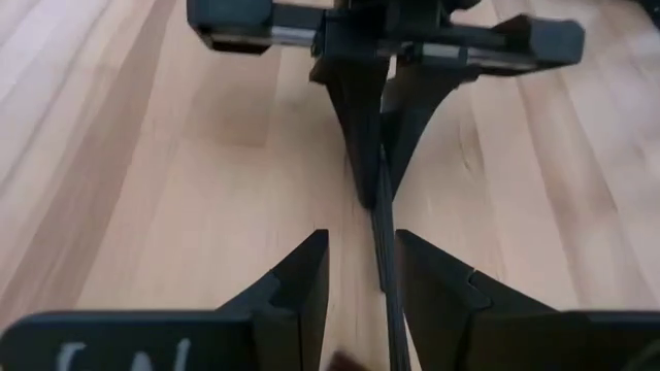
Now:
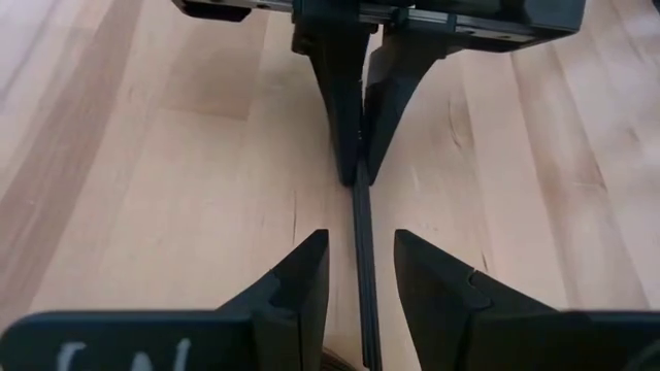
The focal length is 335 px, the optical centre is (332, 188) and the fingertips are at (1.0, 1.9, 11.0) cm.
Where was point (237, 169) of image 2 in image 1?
[259, 192]
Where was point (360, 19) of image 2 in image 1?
[378, 53]
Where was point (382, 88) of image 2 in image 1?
[399, 113]
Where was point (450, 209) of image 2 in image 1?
[463, 230]
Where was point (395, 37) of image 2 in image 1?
[409, 68]
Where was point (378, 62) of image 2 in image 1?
[394, 90]
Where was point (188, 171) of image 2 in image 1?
[211, 196]
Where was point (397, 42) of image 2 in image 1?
[411, 73]
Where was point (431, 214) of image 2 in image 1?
[446, 235]
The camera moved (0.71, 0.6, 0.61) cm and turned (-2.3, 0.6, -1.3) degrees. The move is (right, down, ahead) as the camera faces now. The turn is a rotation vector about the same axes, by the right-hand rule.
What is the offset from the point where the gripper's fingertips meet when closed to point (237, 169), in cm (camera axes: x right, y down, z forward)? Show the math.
In image 1: (259, 192)
Lens distortion: small
Without the rotation = (259, 192) rotated by (2.3, -0.6, 1.3) degrees = (255, 177)
Shift in x = 255 - 237 = 18 px
Pixels from centre = 255 - 332 = -77 px
Depth = (focal length × move right - pixels from centre × move ahead) / shift = (335 × 0.71 - (-77) × 0.61) / 18 = (237.85 - (-46.97)) / 18 = 284.82 / 18 = 15.8 cm
Right of the camera = (x - centre x) × depth / focal length = (237 - 332) × 15.8 / 335 = -4.5 cm
Down from the camera = (y - centre y) × depth / focal length = (169 - 188) × 15.8 / 335 = -0.9 cm
From the fingertips = (right, down, depth) - fingertips = (-4.5, -0.9, 15.8) - (1.0, 1.9, 11.0) = (-5.5, -2.8, 4.8) cm
Between the fingers? no
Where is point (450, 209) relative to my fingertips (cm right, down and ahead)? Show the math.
In image 1: (463, 230)
Lens distortion: small
Without the rotation = (463, 230) rotated by (2.3, -0.6, 1.3) degrees = (458, 219)
Shift in y = 219 - 209 = 10 px
Pixels from centre = 219 - 188 = 31 px
Depth = (focal length × move down - pixels from centre × move ahead) / shift = (335 × 0.6 - 31 × 0.61) / 10 = (201 - 18.91) / 10 = 182.09 / 10 = 18.2 cm
Right of the camera = (x - centre x) × depth / focal length = (450 - 332) × 18.2 / 335 = 6.4 cm
Down from the camera = (y - centre y) × depth / focal length = (209 - 188) × 18.2 / 335 = 1.1 cm
From the fingertips = (right, down, depth) - fingertips = (6.4, 1.1, 18.2) - (1.0, 1.9, 11.0) = (5.4, -0.8, 7.2) cm
Between the fingers? no
